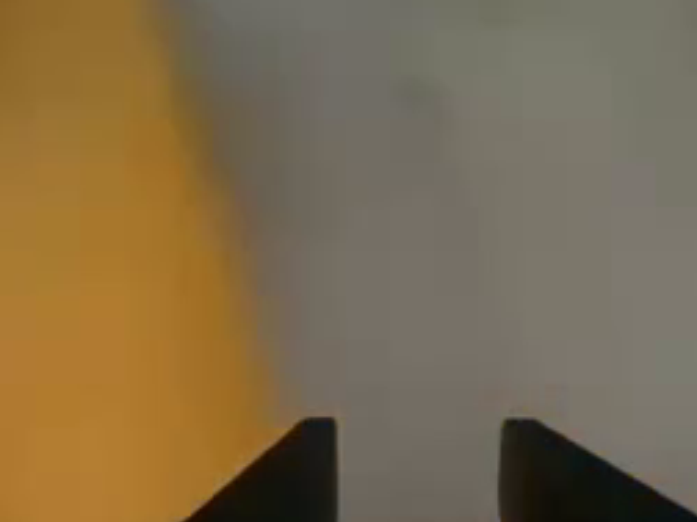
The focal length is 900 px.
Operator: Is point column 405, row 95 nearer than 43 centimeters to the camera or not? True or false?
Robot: True.
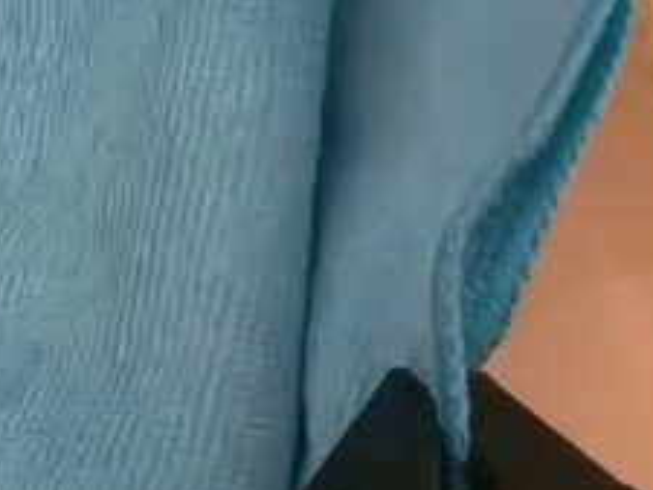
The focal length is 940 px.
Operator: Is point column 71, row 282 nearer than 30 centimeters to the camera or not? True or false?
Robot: True.
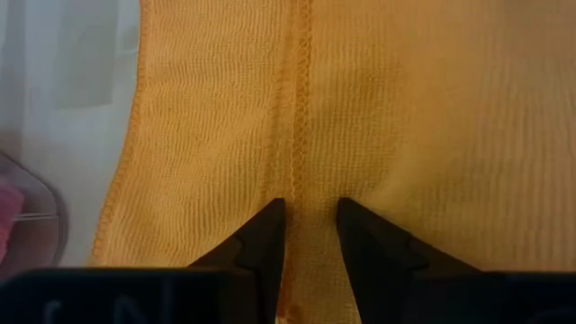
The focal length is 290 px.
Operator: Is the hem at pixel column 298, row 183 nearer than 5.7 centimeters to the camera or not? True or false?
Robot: False.
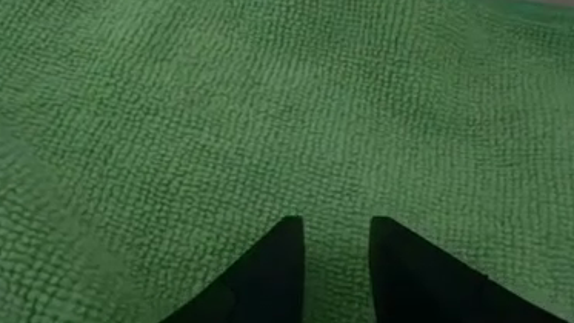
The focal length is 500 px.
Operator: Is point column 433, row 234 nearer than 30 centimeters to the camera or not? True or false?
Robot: True.
